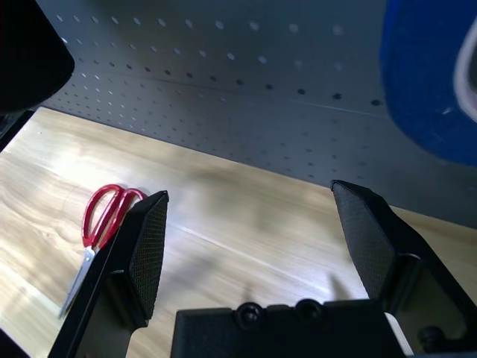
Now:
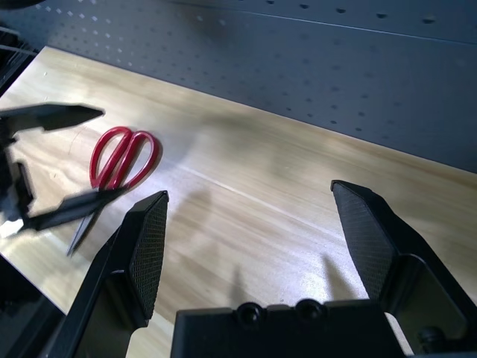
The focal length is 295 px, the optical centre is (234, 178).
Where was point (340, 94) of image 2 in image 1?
[312, 154]
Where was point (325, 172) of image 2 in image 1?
[305, 224]
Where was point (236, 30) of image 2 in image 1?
[213, 101]
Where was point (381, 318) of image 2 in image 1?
on the gripper
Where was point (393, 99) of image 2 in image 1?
[360, 160]
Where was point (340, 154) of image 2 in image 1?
[319, 205]
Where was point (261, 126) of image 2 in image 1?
[244, 180]
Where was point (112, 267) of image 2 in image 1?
on the gripper
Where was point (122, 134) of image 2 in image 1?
[113, 192]
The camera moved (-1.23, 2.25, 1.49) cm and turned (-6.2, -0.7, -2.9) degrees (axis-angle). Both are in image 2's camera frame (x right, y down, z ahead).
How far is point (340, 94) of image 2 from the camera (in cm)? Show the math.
In image 1: (312, 154)
Lens distortion: small
Without the rotation = (312, 154) rotated by (6.2, 0.7, 2.9) degrees = (319, 126)
Disparity in y = 126 - 94 = 32 px
Pixels from centre = 126 - 178 = -52 px
Depth = (focal length · move down - pixels from centre · move ahead) / disparity = (295 · 2.25 - (-52) · 1.49) / 32 = (663.75 - (-77.48)) / 32 = 741.23 / 32 = 23.2 cm
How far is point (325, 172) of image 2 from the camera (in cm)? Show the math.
In image 1: (305, 224)
Lens distortion: small
Without the rotation = (305, 224) rotated by (6.2, 0.7, 2.9) degrees = (306, 195)
Disparity in y = 195 - 172 = 23 px
Pixels from centre = 195 - 178 = 17 px
Depth = (focal length · move down - pixels from centre · move ahead) / disparity = (295 · 2.25 - 17 · 1.49) / 23 = (663.75 - 25.33) / 23 = 638.42 / 23 = 27.8 cm
